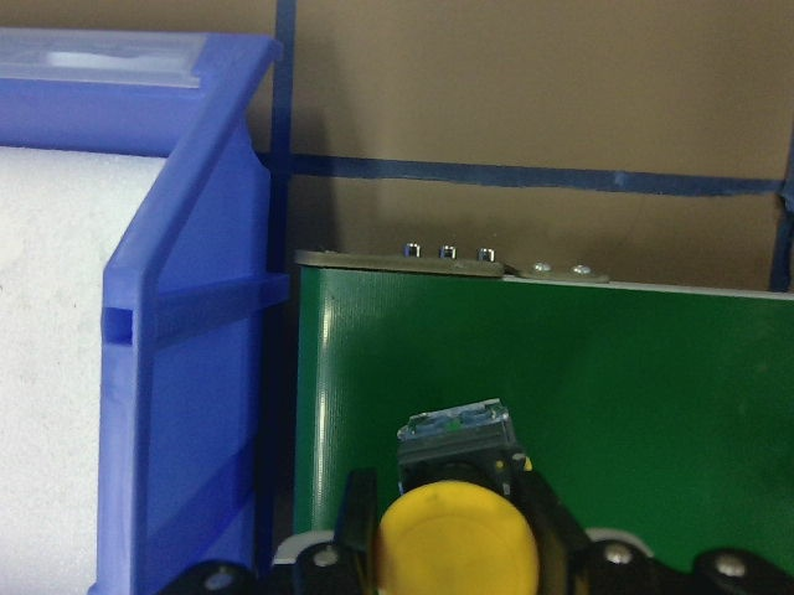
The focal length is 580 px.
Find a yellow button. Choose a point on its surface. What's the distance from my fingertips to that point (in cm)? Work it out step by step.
Where the fingertips would meet: pixel (445, 505), depth: about 16.0 cm
Yellow button: pixel (453, 538), depth: about 13.2 cm
Forward = object depth - fingertip depth = 13.2 - 16.0 = -2.8 cm
Right of the fingertips: about 0.0 cm
Down from the fingertips: about -0.3 cm
Straight-line distance = sqrt(forward^2 + right^2 + down^2) = sqrt((-2.8)^2 + 0.0^2 + (-0.3)^2) = 2.8 cm
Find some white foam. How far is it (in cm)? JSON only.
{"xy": [67, 203], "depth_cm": 27.3}
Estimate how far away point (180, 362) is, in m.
0.193
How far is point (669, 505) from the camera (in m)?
0.214
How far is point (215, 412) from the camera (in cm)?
23.2
